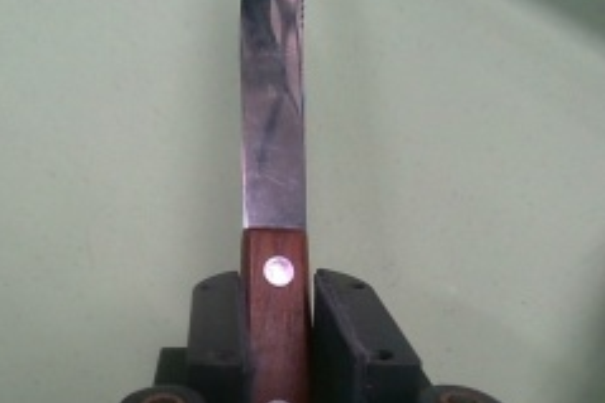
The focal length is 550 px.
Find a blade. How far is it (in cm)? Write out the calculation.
Position in the image: (269, 36)
Edges: (244, 105), (302, 104)
Apparent span = √((302 − 244)² + (105 − 104)²) = 58 px
Actual span ≈ 1.1 cm
Distance = focal length × actual span / apparent span = 550 × 1.1 / 58 = 10.4 cm
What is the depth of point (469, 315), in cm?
14.2
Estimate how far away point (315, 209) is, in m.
0.15
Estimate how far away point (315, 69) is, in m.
0.17
